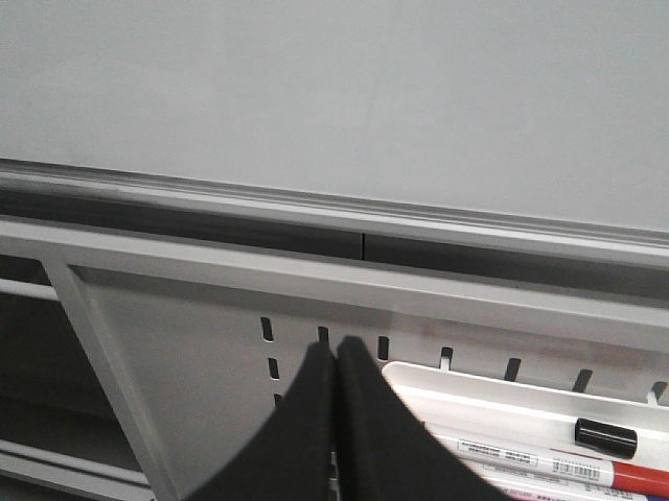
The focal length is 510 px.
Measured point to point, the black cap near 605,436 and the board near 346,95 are 0.26 m apart.
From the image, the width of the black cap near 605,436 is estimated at 0.02 m.
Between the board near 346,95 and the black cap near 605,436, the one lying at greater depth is the black cap.
